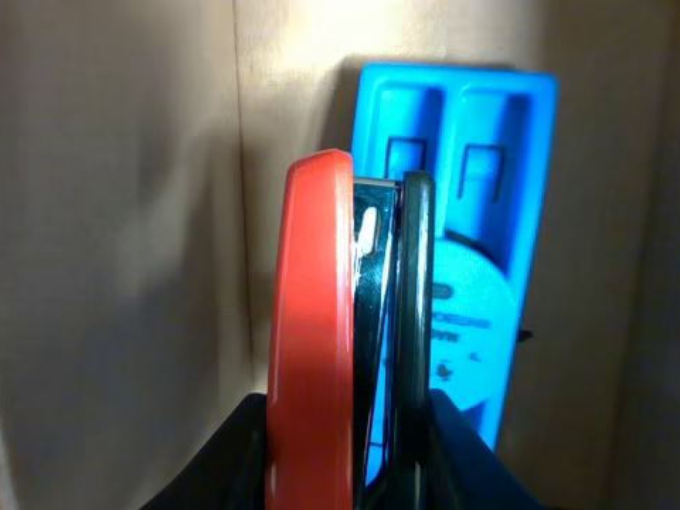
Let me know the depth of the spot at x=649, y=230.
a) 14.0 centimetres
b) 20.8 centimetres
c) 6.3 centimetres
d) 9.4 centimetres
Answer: a
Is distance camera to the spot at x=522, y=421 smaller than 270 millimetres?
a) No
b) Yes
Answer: b
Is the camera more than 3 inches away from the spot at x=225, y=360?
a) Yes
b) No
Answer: a
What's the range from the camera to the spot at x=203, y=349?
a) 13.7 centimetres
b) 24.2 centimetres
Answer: a
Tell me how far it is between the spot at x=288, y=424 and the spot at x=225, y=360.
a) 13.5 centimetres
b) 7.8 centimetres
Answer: b
